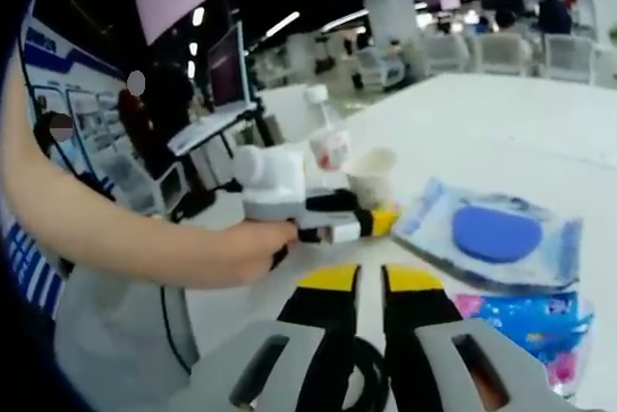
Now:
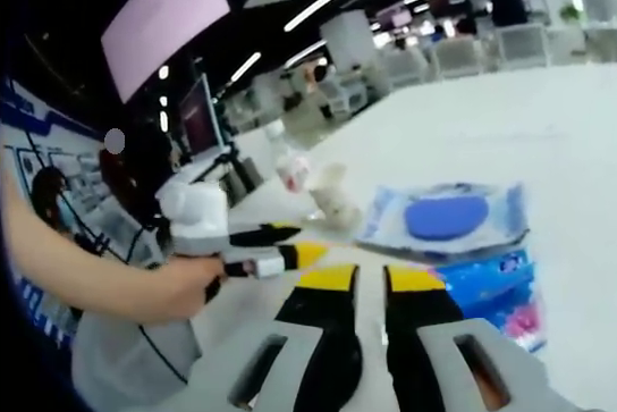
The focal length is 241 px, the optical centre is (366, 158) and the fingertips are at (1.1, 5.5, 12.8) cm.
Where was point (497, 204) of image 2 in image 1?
[551, 236]
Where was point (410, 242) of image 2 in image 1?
[453, 254]
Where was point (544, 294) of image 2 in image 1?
[591, 348]
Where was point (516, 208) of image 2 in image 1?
[570, 247]
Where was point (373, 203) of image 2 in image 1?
[421, 197]
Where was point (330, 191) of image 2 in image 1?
[375, 180]
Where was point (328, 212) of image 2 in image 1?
[365, 202]
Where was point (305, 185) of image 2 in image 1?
[343, 167]
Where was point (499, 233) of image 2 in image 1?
[548, 272]
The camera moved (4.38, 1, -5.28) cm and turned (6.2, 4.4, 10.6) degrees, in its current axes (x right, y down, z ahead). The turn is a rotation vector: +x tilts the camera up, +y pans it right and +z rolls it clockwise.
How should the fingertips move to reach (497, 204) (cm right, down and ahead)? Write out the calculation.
Match in image 1: (551, 236)
Lens distortion: too large to triangulate
Estimated depth ~ 25.6 cm
Right of the camera ~ 15.7 cm
Down from the camera ~ 5.5 cm
Offset = (right, down, depth) - fingertips = (15.7, 5.5, 25.6) - (1.1, 5.5, 12.8) = (14.6, 0.0, 12.8) cm
Between the fingers? no
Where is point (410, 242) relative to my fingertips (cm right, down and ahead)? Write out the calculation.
Match in image 1: (453, 254)
Lens distortion: too large to triangulate
Estimated depth ~ 26.6 cm
Right of the camera ~ 5.1 cm
Down from the camera ~ 9.7 cm
Offset = (right, down, depth) - fingertips = (5.1, 9.7, 26.6) - (1.1, 5.5, 12.8) = (4.0, 4.2, 13.8) cm
Between the fingers? no
